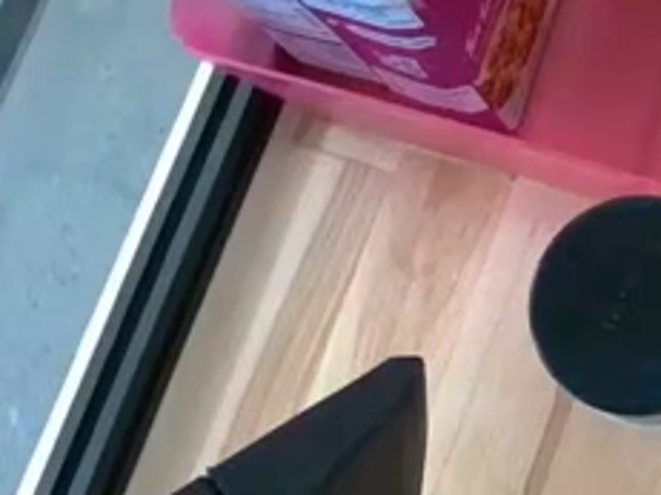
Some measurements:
**Question:** Work out how far the spot at column 55, row 10 is from the camera's viewpoint. Use m.
**Answer:** I'd say 1.57 m.

**Question:** Work out how far the dark-lidded jar at column 639, row 310 is from the camera's viewpoint. Use m.
**Answer:** I'd say 0.17 m.

**Question:** Work out how far the spot at column 52, row 253 is from the camera's viewpoint. Use m.
**Answer:** I'd say 1.45 m.

**Question:** Work out how far the spot at column 21, row 55 is from the camera's viewpoint. Use m.
**Answer:** I'd say 1.58 m.

**Question:** Work out how far the spot at column 261, row 167 is from the camera's viewpoint. Use m.
**Answer:** I'd say 0.35 m.

